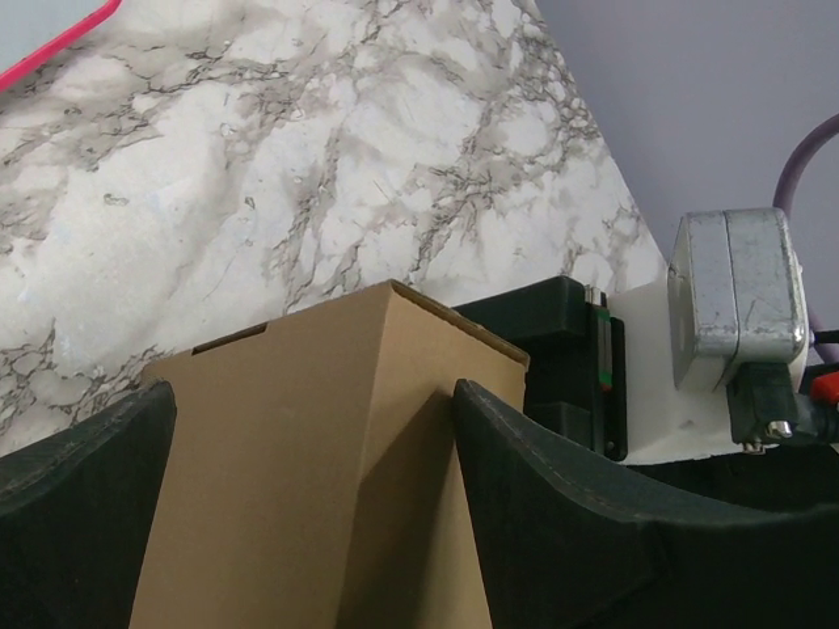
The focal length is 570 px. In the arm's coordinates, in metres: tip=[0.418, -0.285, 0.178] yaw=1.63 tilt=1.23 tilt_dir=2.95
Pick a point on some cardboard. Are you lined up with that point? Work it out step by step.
Cardboard: pixel (311, 527)
Going straight down, the gripper lands at: (216, 415)
Gap right in the image ≈ -0.002 m
Gap up in the image ≈ -0.033 m
Image right, in the arm's axes = (cos(yaw), sin(yaw)) = (cos(1.63), sin(1.63)) = (-0.059, 0.998)
Image up, in the arm's axes = (-sin(yaw), cos(yaw)) = (-0.998, -0.059)
Move = gap right * image right + gap up * image up = -0.002 * (-0.059, 0.998) + (-0.033) * (-0.998, -0.059) = (0.033, 0.000) m
Goal = tip + move = (0.418, -0.285) + (0.033, 0.000) = (0.451, -0.285) m
Length of the move = sqrt(0.033^2 + 0.000^2) = 0.033 m
Lined up (within 0.02 m)? 0.033 >= 0.02, so no
